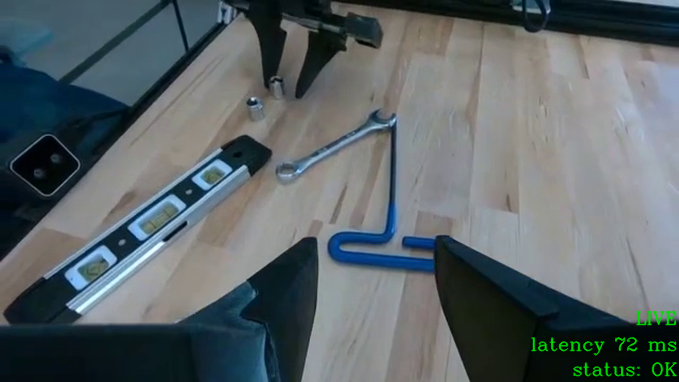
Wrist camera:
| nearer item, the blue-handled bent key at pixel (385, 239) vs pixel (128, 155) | The blue-handled bent key at pixel (385, 239) |
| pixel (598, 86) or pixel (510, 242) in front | Pixel (510, 242) |
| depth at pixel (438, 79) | 42.2 cm |
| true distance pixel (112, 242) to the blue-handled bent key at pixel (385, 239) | 21.7 cm |
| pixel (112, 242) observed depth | 27.1 cm |
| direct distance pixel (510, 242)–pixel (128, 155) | 37.2 cm |
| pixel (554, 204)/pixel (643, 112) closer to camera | Pixel (554, 204) |
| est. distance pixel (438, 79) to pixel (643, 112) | 23.1 cm |
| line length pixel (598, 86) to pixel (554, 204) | 21.4 cm |
